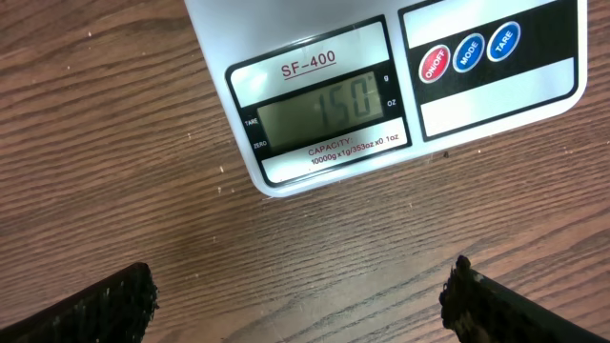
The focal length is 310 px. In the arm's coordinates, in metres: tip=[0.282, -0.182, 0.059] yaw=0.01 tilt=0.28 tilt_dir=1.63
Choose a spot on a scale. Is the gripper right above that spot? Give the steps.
Scale: at (363, 84)
Going straight down, the gripper lands at: (306, 214)
Error right in the image ≈ 0.024 m
Error up in the image ≈ 0.064 m
Image right, in the arm's axes = (cos(yaw), sin(yaw)) = (cos(0.01), sin(0.01)) = (1.000, 0.010)
Image up, in the arm's axes = (-sin(yaw), cos(yaw)) = (-0.010, 1.000)
Move = error right · image right + error up · image up = 0.024 · (1.000, 0.010) + 0.064 · (-0.010, 1.000) = (0.023, 0.064) m
Target = tip + move = (0.282, -0.182) + (0.023, 0.064) = (0.305, -0.118) m
Length of the move = √(0.023² + 0.064²) = 0.068 m
Lined up (within 0.02 m)? 0.068 ≥ 0.02, so no
